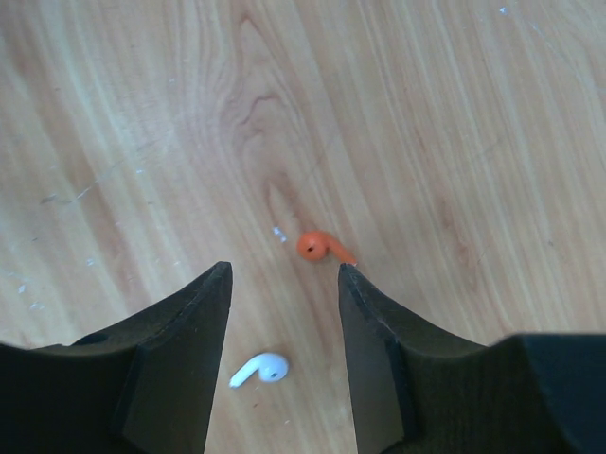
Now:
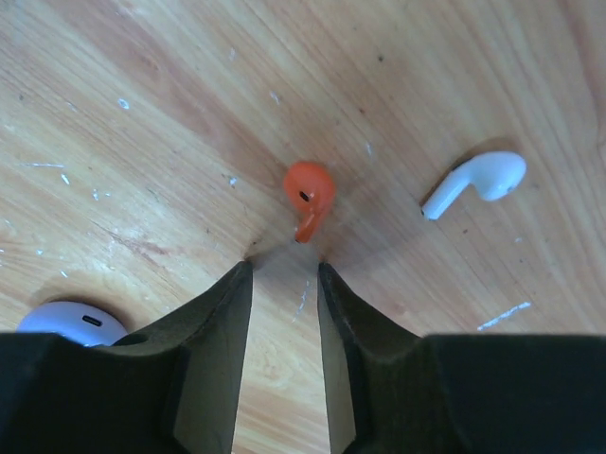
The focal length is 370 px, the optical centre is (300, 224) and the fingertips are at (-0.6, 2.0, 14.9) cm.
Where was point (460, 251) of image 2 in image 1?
[251, 420]
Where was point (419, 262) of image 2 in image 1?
[225, 425]
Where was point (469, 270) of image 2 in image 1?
[254, 440]
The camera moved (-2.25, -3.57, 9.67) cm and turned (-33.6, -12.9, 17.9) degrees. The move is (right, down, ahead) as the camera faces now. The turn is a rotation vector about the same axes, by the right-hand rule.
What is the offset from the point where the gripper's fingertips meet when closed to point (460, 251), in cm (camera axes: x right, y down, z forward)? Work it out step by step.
Same point in image 1: (251, 420)
Lens distortion: small
With the camera's turn undone = (251, 420) rotated by (33.6, 12.9, -17.9) degrees = (360, 182)
Parallax in x = 360 - 460 = -100 px
Pixels from centre = 360 - 300 = 60 px
Depth = (focal length * move right - pixels from centre * move ahead) / parallax = (370 * (-2.25) - 60 * 9.67) / (-100) = (-832.5 - 580.2) / (-100) = -1412.7 / (-100) = 14.1 cm
Right of the camera = (x - centre x) * depth / focal length = (460 - 300) * 14.1 / 370 = 6.1 cm
Down from the camera = (y - centre y) * depth / focal length = (251 - 224) * 14.1 / 370 = 1.0 cm
Offset = (right, down, depth) - fingertips = (6.1, 1.0, 14.1) - (-0.6, 2.0, 14.9) = (6.7, -1.0, -0.8) cm
Between the fingers? no
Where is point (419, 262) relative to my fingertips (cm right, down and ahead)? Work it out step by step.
Same point in image 1: (225, 425)
Lens distortion: small
With the camera's turn undone = (225, 425) rotated by (33.6, 12.9, -17.9) degrees = (339, 192)
Parallax in x = 339 - 419 = -80 px
Pixels from centre = 339 - 300 = 39 px
Depth = (focal length * move right - pixels from centre * move ahead) / parallax = (370 * (-2.25) - 39 * 9.67) / (-80) = (-832.5 - 377.13) / (-80) = -1209.63 / (-80) = 15.1 cm
Right of the camera = (x - centre x) * depth / focal length = (419 - 300) * 15.1 / 370 = 4.9 cm
Down from the camera = (y - centre y) * depth / focal length = (262 - 224) * 15.1 / 370 = 1.6 cm
Offset = (right, down, depth) - fingertips = (4.9, 1.6, 15.1) - (-0.6, 2.0, 14.9) = (5.5, -0.4, 0.2) cm
Between the fingers? no
